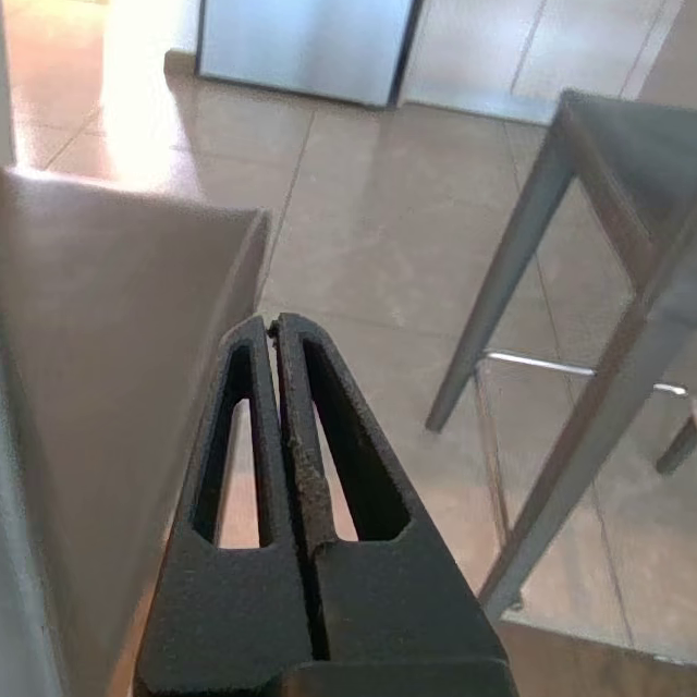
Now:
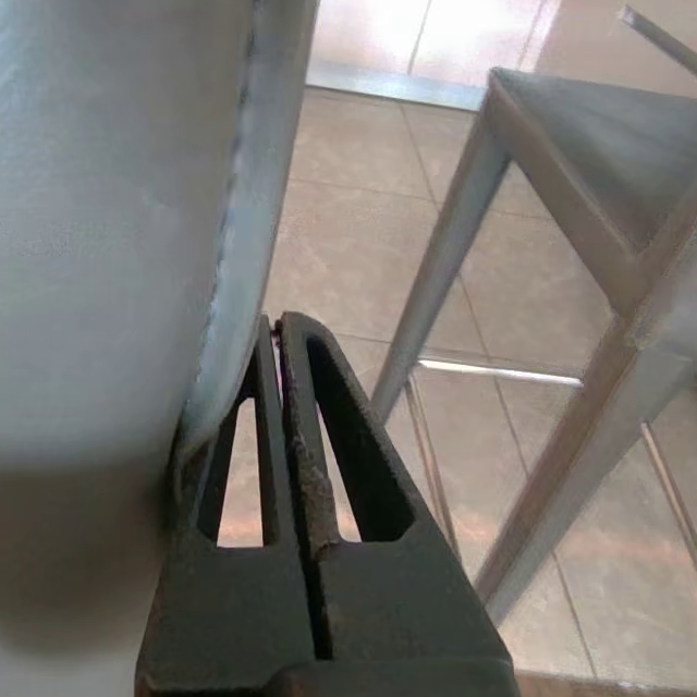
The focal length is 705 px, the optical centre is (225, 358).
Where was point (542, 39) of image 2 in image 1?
[651, 62]
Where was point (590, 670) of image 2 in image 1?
[628, 641]
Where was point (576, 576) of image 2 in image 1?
[626, 561]
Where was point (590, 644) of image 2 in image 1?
[631, 619]
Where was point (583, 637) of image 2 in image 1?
[624, 613]
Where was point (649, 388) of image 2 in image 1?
[659, 355]
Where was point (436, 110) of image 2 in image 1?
[536, 129]
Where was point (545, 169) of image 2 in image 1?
[595, 180]
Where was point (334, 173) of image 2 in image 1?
[428, 184]
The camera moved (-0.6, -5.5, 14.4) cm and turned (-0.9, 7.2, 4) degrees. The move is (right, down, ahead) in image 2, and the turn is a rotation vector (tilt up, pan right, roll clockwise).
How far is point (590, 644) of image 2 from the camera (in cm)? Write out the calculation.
In image 1: (631, 619)
Lens distortion: small
With the camera's turn undone = (631, 619) rotated by (0.9, -7.2, -4) degrees = (534, 567)
Disparity in y = 567 - 644 = -77 px
Pixels from centre = 567 - 358 = 209 px
Depth = (focal length * move down - pixels from centre * move ahead) / disparity = (705 * (-5.5) - 209 * 14.4) / (-77) = (-3877.5 - 3009.6) / (-77) = -6887.1 / (-77) = 89.4 cm
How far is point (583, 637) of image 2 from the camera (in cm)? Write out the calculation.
In image 1: (624, 613)
Lens distortion: small
With the camera's turn undone = (624, 613) rotated by (0.9, -7.2, -4) degrees = (528, 562)
Disparity in y = 562 - 637 = -75 px
Pixels from centre = 562 - 358 = 204 px
Depth = (focal length * move down - pixels from centre * move ahead) / disparity = (705 * (-5.5) - 204 * 14.4) / (-75) = (-3877.5 - 2937.6) / (-75) = -6815.1 / (-75) = 90.9 cm
